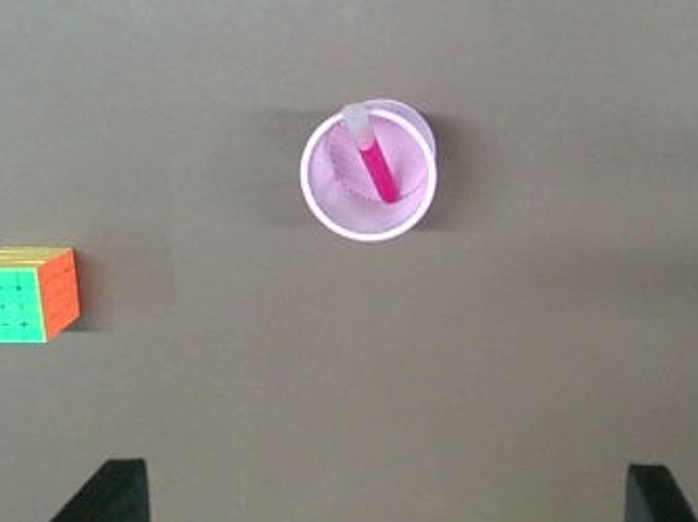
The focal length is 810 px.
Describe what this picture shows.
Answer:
Seen from above, a pale pink cup holding a bright pink marker-like object sits on a plain grey-brown surface, with a colourful puzzle cube at the left edge and two dark gripper fingertips at the bottom.
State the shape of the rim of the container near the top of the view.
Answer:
The rim is round.
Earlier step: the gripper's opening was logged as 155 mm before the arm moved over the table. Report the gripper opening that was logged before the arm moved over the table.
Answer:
155 mm
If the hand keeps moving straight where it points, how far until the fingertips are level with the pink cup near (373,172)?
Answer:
~0.411 m
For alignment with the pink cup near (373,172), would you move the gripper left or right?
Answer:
left
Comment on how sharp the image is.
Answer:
The image is a little soft and grainy, but the objects are still clear.
